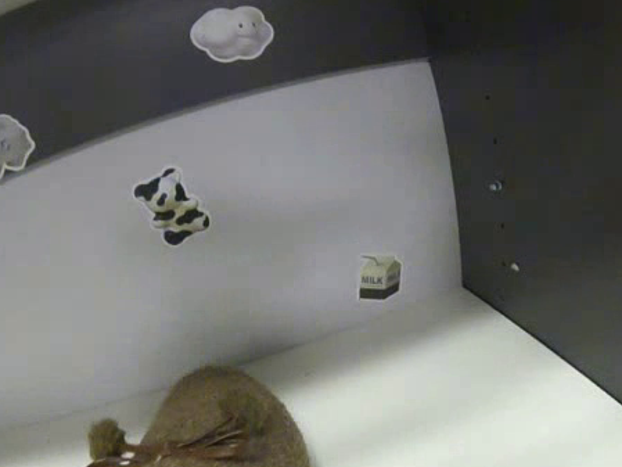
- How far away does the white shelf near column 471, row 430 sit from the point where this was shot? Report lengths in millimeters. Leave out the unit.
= 222
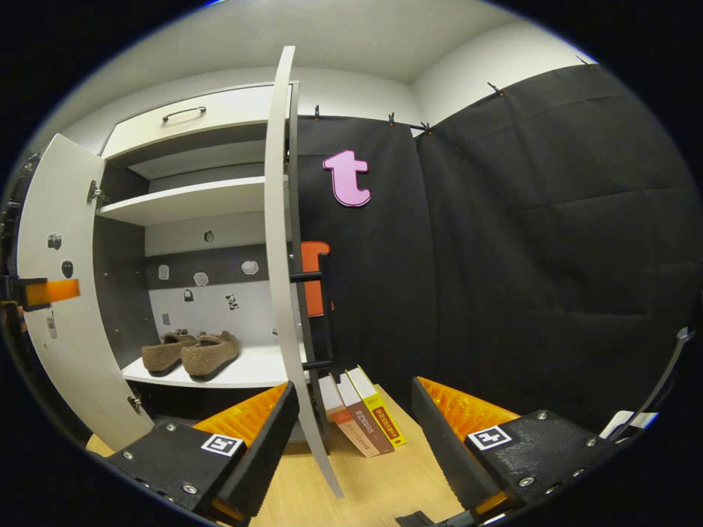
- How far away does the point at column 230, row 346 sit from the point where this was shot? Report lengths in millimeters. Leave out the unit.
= 534
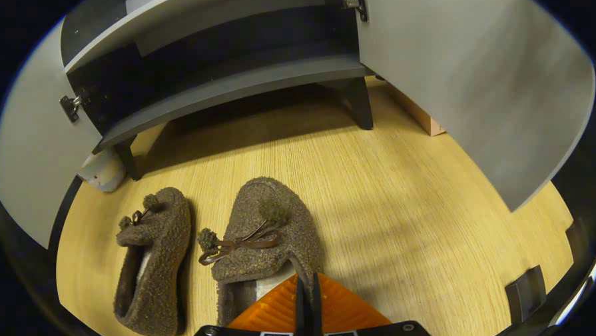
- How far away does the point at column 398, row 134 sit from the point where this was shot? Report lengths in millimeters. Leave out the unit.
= 341
